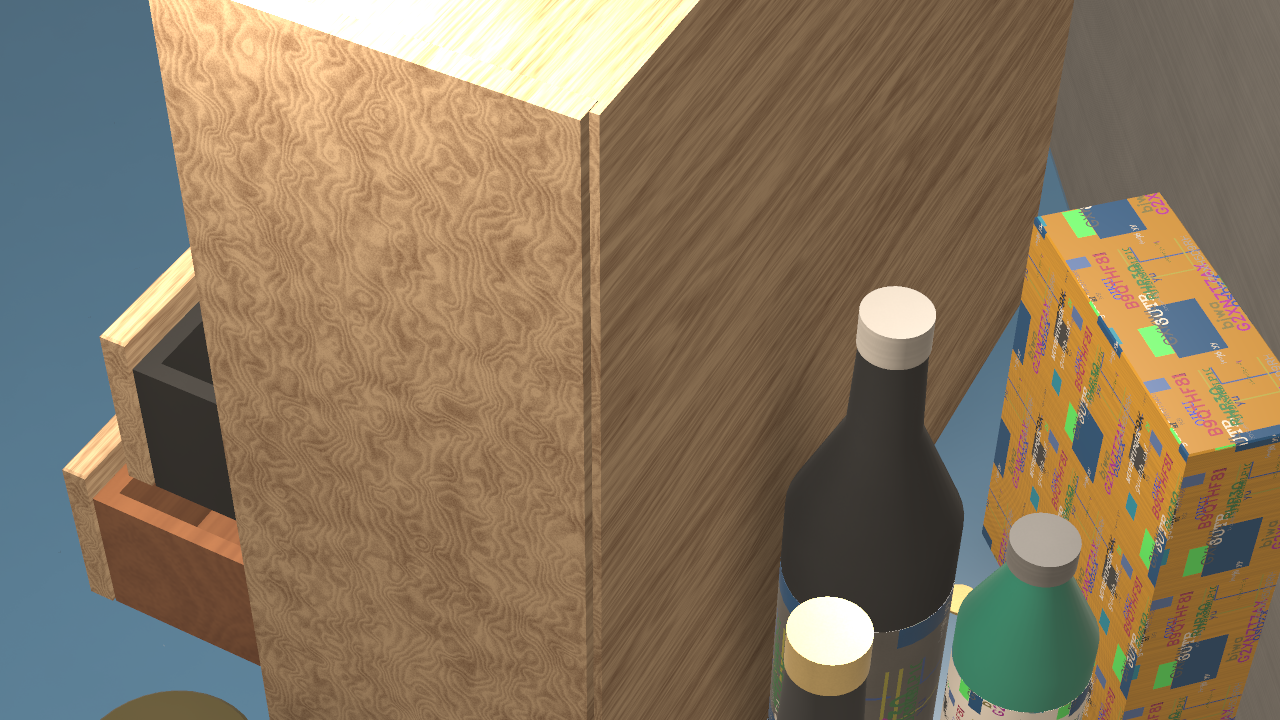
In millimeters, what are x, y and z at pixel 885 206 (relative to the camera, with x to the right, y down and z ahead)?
(107, -67, 1022)

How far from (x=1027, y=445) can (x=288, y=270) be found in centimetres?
46.3

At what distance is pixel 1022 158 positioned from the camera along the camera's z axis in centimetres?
123.5

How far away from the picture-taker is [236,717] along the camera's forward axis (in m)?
1.018

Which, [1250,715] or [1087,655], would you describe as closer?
[1087,655]

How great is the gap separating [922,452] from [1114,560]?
0.160m

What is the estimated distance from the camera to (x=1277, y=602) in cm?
173.9

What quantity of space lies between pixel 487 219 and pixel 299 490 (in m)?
0.197

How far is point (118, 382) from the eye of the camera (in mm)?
939

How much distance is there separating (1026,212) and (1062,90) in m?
1.051

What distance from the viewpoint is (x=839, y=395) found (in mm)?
1061

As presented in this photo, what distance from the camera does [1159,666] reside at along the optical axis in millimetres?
1078

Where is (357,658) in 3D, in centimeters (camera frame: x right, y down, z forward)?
(-11.4, 12.1, 95.3)

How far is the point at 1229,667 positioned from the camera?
1.097m

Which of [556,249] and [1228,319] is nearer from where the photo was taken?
[556,249]

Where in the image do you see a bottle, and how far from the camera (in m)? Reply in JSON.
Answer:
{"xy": [879, 515], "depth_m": 0.961}

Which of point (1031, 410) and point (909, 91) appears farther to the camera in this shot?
point (1031, 410)

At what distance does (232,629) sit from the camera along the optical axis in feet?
3.366
